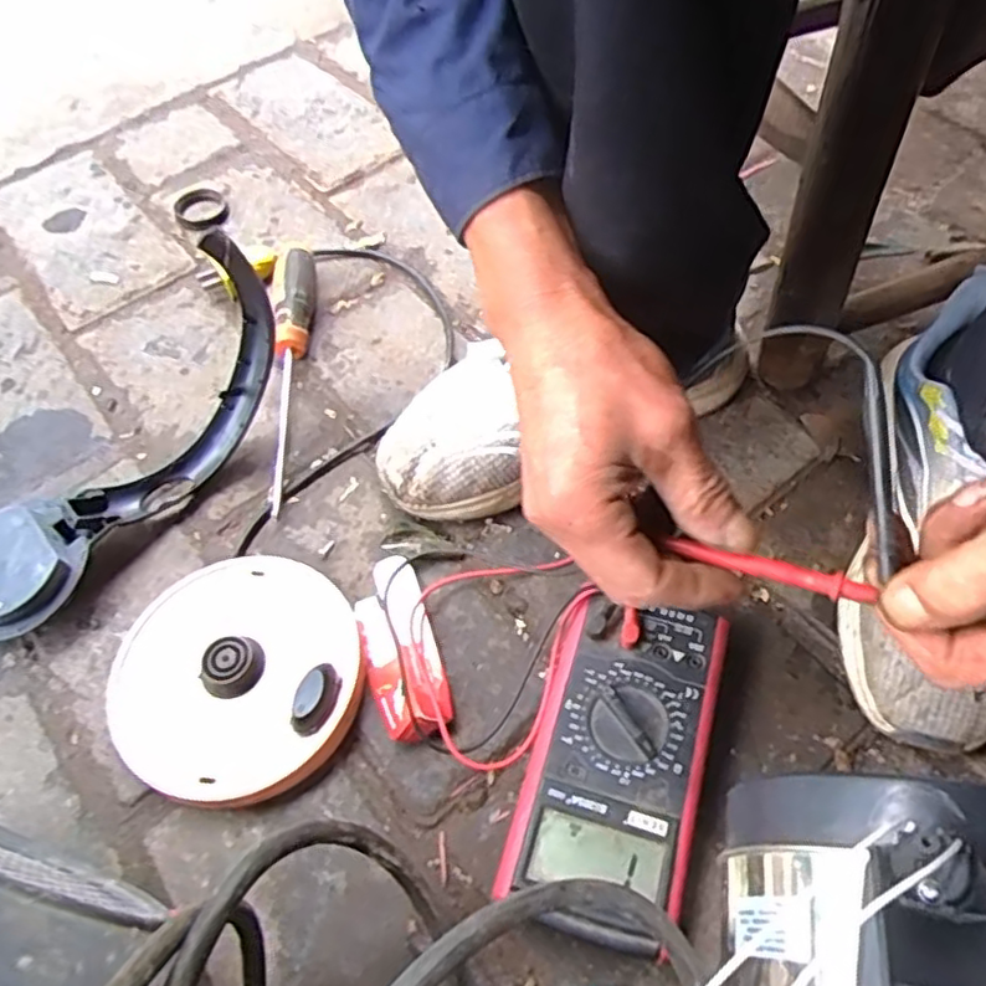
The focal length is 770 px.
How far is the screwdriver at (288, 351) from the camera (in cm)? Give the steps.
Edges: (290, 248), (278, 516)
True span across the view ≈ 19.7 cm
Span in pixels = √((290 - 278)² + (516 - 248)²) = 268 px
Distance from the camera = focal length × true span / span in pixels = 770 × 19.7 / 268 = 56.6 cm
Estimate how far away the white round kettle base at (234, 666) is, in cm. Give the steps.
Edges: (106, 681), (363, 681)
True span across the view ≈ 14.8 cm
Span in pixels = 363 - 106 = 257 px
Distance from the camera = focal length × true span / span in pixels = 770 × 14.8 / 257 = 44.3 cm
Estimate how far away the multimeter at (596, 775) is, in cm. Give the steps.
Edges: (665, 608), (584, 940)
True span across the view ≈ 18.0 cm
Span in pixels = √((665 - 584)² + (940 - 608)²) = 342 px
Distance from the camera = focal length × true span / span in pixels = 770 × 18.0 / 342 = 40.5 cm
